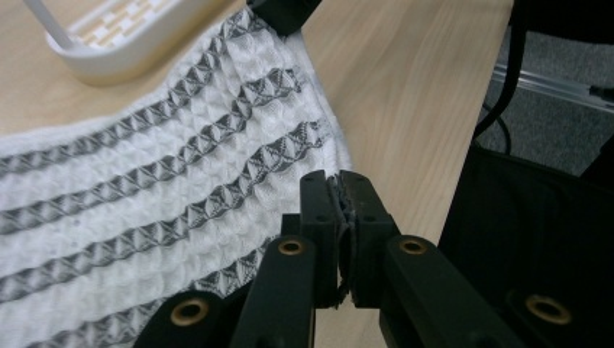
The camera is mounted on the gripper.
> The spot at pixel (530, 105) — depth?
Around 107.8 centimeters.
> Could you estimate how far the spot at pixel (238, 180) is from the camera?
Around 15.6 centimeters.
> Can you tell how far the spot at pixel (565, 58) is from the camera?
Around 114.4 centimeters.
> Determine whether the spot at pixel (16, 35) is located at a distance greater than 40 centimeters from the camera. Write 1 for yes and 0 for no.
0
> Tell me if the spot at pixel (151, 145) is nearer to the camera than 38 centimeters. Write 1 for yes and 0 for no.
1
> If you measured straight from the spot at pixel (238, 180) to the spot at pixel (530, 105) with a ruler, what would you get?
Around 125.0 centimeters.
